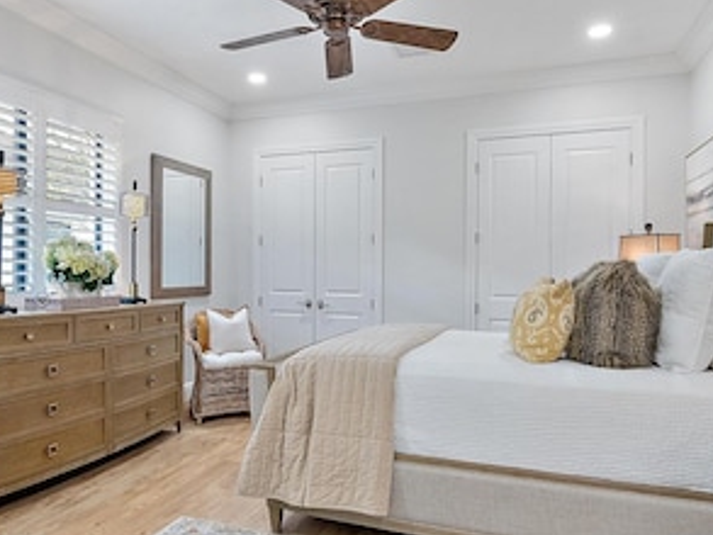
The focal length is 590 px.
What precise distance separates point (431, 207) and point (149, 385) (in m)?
2.75

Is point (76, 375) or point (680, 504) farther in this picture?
point (76, 375)

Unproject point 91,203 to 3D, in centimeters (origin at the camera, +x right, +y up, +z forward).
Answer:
(-184, 44, 395)

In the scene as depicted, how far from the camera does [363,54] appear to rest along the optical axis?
4454 millimetres

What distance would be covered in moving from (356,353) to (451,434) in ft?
1.64

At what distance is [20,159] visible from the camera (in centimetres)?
341

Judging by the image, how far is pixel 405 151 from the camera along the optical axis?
17.2 ft

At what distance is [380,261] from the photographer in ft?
17.3

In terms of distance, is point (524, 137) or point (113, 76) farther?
point (524, 137)

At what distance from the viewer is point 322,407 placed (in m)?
2.44

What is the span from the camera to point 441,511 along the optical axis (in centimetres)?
231

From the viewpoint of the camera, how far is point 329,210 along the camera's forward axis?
17.8 feet

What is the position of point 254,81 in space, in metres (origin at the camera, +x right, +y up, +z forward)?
(-0.88, 1.56, 4.94)

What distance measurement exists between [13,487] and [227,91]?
368cm

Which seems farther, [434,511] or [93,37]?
[93,37]

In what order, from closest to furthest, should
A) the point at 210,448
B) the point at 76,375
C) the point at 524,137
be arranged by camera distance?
1. the point at 76,375
2. the point at 210,448
3. the point at 524,137

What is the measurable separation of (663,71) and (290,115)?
3047mm

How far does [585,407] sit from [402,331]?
3.96 feet

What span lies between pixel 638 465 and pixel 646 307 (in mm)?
680

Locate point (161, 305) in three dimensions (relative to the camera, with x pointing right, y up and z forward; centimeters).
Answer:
(-133, -26, 389)

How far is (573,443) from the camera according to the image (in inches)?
84.2

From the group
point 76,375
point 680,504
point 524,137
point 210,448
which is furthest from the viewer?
point 524,137

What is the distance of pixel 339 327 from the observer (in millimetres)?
5380
